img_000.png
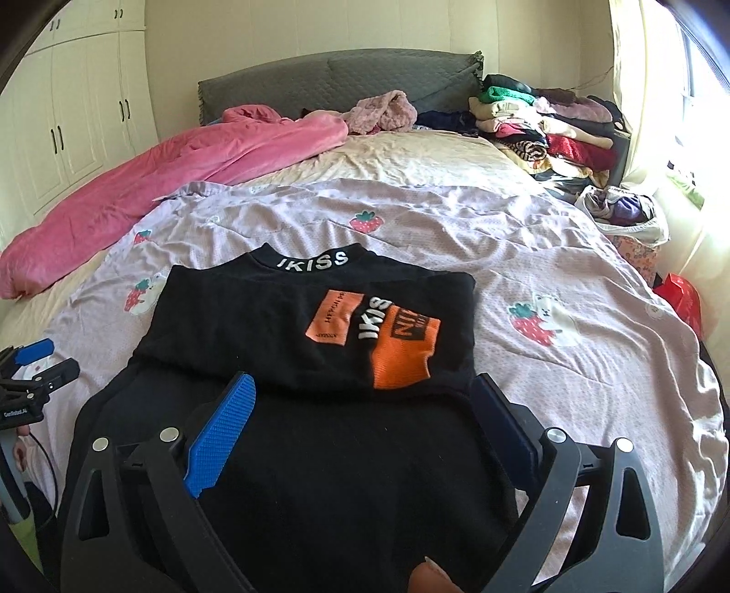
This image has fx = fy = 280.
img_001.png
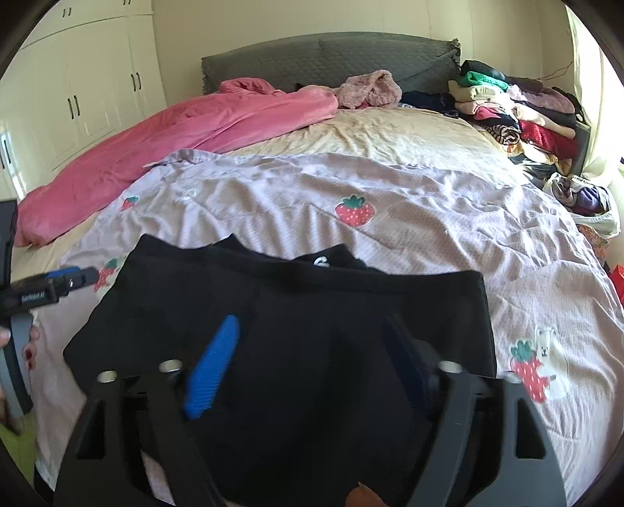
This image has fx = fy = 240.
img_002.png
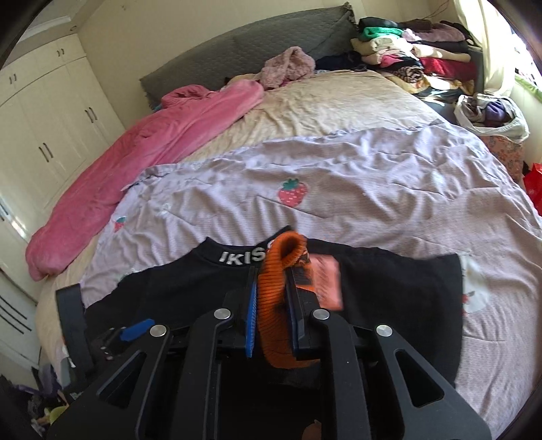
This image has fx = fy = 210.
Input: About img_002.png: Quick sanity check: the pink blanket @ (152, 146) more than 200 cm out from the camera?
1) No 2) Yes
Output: 1
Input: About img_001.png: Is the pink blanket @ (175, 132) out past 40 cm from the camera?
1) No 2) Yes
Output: 2
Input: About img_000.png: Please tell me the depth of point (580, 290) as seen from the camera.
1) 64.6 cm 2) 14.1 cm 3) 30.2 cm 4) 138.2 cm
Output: 3
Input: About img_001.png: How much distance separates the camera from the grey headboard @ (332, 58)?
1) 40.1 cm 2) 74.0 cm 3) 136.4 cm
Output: 3
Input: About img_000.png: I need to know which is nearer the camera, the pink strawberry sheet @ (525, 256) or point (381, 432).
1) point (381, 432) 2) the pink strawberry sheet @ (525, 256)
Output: 1
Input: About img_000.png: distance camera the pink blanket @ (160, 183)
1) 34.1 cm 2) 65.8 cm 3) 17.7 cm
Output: 2
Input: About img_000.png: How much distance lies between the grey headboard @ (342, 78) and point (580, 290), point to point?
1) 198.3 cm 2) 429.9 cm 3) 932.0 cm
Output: 1
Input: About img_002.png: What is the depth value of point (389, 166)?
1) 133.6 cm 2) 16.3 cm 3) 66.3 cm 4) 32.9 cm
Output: 4
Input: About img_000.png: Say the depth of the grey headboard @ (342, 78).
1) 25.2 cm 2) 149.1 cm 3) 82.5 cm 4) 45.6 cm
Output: 2
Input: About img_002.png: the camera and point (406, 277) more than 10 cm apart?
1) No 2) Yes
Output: 2
